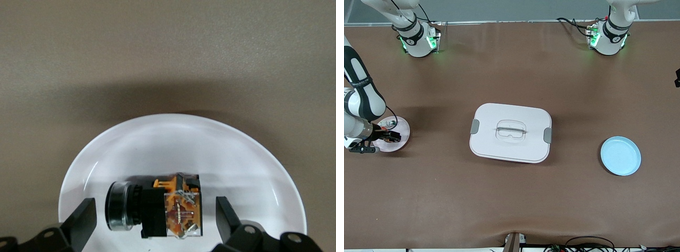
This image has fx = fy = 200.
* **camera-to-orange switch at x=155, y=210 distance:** 138mm
